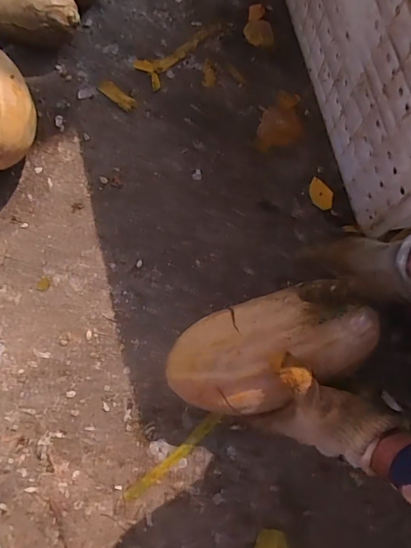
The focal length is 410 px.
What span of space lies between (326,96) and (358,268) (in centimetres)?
30.4

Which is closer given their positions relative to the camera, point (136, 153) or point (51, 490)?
point (51, 490)

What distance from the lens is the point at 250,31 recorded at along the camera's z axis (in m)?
0.641

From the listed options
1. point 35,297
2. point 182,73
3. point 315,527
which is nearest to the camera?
point 315,527

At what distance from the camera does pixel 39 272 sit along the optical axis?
0.572 m

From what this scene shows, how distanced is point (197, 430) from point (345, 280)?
27.4 cm

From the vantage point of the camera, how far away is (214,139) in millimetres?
615

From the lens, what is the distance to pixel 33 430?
0.536 metres

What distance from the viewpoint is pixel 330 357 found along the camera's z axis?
0.457 metres

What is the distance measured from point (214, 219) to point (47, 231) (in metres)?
0.241

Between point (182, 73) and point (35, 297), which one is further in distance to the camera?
point (182, 73)

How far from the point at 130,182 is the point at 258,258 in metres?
0.219

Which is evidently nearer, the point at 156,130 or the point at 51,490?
the point at 51,490

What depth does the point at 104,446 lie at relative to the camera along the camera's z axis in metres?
0.531

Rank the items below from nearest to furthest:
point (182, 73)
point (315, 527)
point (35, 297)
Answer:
point (315, 527) < point (35, 297) < point (182, 73)

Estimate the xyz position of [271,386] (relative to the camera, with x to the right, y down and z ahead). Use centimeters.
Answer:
(7.1, 12.1, 44.8)

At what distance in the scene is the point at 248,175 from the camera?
609 mm

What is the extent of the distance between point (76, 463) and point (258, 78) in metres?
0.612

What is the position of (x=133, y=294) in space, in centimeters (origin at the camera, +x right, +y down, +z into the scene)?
(-9.9, 2.8, 56.5)

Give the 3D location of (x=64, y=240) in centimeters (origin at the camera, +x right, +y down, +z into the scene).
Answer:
(-20.2, -4.9, 57.9)

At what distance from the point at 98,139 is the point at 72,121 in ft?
0.159

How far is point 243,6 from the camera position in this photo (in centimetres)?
65.7

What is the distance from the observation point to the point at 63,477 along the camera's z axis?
0.524 meters
